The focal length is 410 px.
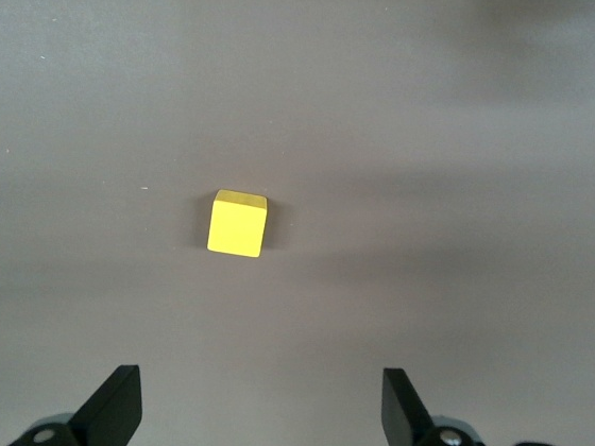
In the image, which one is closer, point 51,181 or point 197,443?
point 51,181

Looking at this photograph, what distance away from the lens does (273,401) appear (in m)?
0.497

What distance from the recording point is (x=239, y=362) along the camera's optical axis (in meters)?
0.477

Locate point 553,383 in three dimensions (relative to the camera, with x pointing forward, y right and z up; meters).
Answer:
(0.522, 0.327, -0.206)

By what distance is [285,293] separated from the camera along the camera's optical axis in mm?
455

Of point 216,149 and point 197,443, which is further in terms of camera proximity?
point 197,443

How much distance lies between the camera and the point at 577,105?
41.9cm

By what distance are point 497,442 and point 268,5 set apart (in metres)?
0.597

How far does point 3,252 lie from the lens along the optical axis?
1.366 ft

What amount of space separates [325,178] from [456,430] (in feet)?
1.083

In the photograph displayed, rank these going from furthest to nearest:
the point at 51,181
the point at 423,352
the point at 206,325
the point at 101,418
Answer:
1. the point at 423,352
2. the point at 206,325
3. the point at 51,181
4. the point at 101,418

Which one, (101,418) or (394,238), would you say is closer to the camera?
(101,418)

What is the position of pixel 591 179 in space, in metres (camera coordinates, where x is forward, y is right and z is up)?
(0.444, 0.317, 0.046)

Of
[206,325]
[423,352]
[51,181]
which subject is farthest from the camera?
[423,352]

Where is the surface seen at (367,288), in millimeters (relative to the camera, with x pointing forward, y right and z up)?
(461, 78, -73)

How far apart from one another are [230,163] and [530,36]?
315mm

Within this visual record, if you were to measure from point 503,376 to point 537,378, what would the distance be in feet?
0.153

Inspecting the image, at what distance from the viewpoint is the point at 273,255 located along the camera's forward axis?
1.446 feet

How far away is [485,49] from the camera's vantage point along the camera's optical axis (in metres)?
0.397

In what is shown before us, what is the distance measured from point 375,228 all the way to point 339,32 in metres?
0.197

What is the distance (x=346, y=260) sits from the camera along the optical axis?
1.473ft

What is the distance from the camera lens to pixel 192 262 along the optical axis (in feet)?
1.430

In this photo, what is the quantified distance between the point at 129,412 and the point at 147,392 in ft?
1.266
